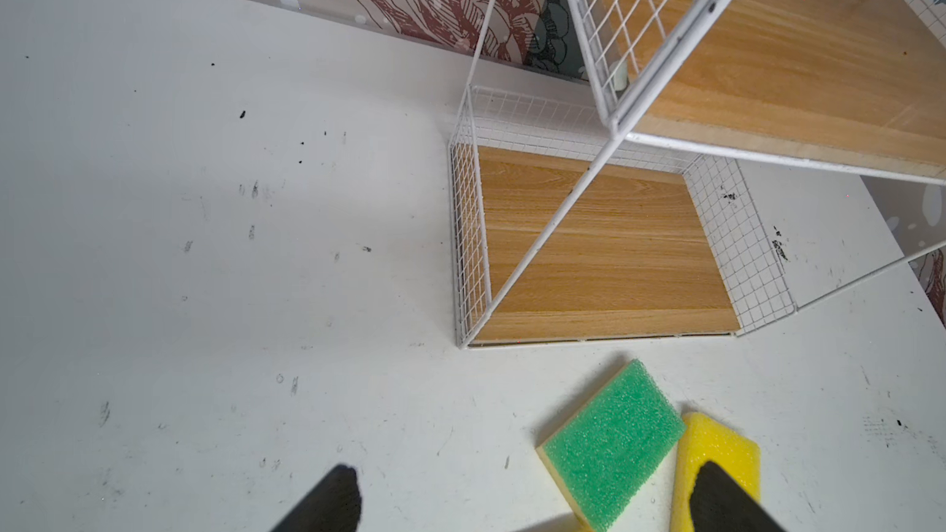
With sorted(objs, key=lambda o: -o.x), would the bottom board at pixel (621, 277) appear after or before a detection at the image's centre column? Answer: before
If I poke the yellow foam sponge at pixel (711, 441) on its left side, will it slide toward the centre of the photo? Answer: no
